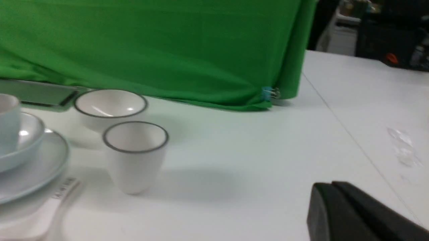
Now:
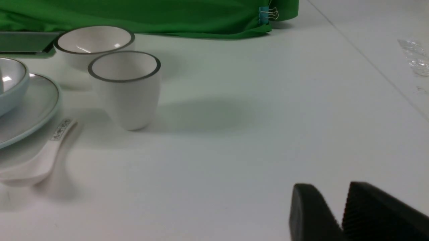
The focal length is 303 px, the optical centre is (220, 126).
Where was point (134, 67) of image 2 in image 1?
[144, 138]
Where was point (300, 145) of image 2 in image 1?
[289, 228]
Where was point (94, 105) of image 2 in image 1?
[99, 165]
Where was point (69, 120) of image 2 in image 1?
[73, 179]
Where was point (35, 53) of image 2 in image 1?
[51, 105]
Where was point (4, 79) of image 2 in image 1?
[21, 133]
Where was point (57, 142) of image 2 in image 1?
[59, 200]
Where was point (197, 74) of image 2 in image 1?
[199, 143]
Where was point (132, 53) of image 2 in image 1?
[145, 124]
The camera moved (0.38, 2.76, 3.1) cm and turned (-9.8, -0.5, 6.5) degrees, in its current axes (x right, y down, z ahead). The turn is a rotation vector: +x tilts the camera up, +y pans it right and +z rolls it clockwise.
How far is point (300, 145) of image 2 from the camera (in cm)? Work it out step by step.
In image 1: (289, 228)
Lens distortion: small
Without the rotation = (289, 228) rotated by (9.8, 0.5, -6.5) degrees = (297, 165)
Disparity in y = 165 − 145 = 20 px
Pixels from centre = 165 − 126 = 39 px
Depth = (focal length × move down − pixels from centre × move ahead) ÷ disparity = (303 × 2.76 − 39 × 3.1) ÷ 20 = (836.28 − 120.9) ÷ 20 = 715.38 ÷ 20 = 35.8 cm
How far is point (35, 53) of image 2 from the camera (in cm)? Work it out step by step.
In image 1: (51, 105)
Lens distortion: small
Without the rotation = (51, 105) rotated by (9.8, 0.5, -6.5) degrees = (47, 72)
Disparity in y = 72 − 53 = 19 px
Pixels from centre = 72 − 126 = -54 px
Depth = (focal length × move down − pixels from centre × move ahead) ÷ disparity = (303 × 2.76 − (-54) × 3.1) ÷ 19 = (836.28 − (-167.4)) ÷ 19 = 1003.68 ÷ 19 = 52.8 cm
